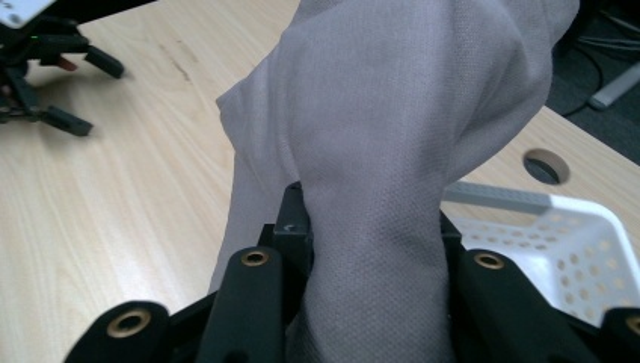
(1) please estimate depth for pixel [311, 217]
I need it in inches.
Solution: roughly 3.3 in
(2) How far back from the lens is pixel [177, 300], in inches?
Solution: roughly 10.7 in
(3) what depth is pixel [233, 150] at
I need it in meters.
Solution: roughly 0.358 m
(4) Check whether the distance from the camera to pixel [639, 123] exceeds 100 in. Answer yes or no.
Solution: no
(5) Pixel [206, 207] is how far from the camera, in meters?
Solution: roughly 0.319 m
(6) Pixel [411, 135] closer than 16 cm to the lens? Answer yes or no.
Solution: yes
